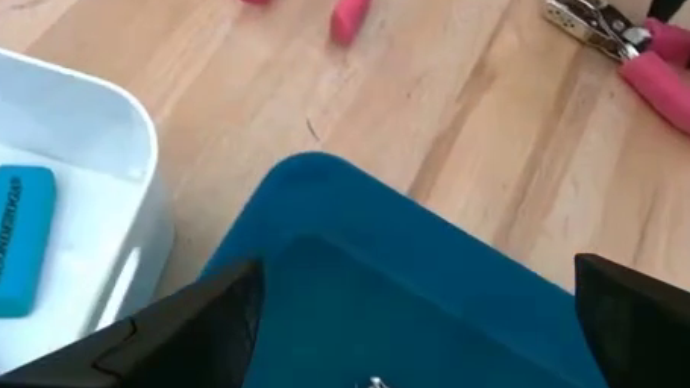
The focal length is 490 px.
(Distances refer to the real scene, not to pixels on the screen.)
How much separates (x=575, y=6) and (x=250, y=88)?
19.2 cm

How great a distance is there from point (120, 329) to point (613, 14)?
0.990 feet

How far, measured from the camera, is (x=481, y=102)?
259 mm

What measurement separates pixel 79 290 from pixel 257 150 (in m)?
0.093

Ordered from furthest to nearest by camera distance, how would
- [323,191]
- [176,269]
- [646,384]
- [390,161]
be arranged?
[390,161]
[176,269]
[323,191]
[646,384]

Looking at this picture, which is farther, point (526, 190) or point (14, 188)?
point (526, 190)

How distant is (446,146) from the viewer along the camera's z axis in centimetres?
24.8

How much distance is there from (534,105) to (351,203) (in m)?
0.137

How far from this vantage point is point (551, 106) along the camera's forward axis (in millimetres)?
265

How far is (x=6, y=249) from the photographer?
0.191 m

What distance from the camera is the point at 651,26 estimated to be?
0.274 m

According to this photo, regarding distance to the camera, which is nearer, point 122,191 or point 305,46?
point 122,191

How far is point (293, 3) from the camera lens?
26.1 cm

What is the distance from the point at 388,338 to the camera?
214 mm

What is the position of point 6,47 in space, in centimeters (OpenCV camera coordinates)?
(-15.6, -6.8, 23.1)

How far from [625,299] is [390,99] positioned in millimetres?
182

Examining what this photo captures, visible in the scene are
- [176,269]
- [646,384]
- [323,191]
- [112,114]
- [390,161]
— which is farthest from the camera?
[390,161]

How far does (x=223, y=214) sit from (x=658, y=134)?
0.243 meters

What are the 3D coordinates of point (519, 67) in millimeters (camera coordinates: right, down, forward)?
(98, -71, 270)

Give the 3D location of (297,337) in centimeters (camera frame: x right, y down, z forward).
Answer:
(-2.0, 6.0, 21.0)

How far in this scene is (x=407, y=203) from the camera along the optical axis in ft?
0.559

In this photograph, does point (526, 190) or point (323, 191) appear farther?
point (526, 190)

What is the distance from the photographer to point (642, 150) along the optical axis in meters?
0.265
